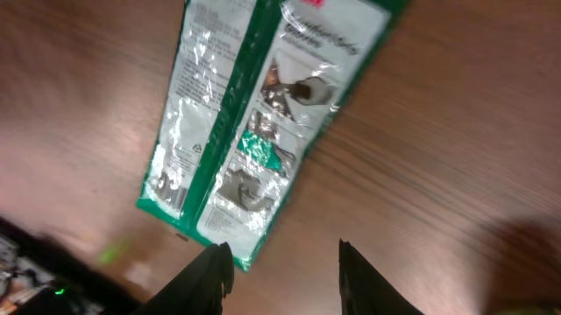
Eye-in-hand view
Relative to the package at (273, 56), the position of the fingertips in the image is lower.
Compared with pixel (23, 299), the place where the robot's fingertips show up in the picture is higher.
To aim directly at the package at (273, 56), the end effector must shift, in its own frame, up.
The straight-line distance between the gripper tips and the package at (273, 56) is 15.0 centimetres.
